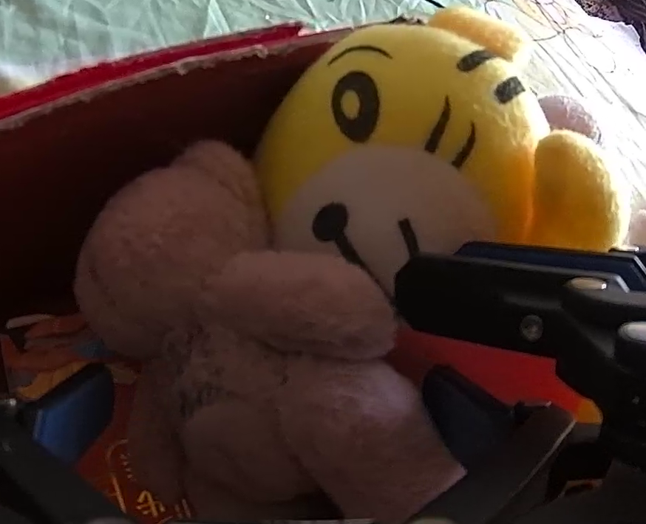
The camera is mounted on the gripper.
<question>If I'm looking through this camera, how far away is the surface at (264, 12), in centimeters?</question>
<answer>38 centimeters</answer>
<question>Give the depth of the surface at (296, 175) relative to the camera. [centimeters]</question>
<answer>17 centimeters</answer>
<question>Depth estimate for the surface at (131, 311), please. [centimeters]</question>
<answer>15 centimeters</answer>
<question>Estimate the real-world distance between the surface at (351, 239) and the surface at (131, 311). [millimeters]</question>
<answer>66 millimeters</answer>
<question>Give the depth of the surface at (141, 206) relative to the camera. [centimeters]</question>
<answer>15 centimeters</answer>
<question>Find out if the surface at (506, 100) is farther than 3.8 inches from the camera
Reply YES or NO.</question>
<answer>YES</answer>
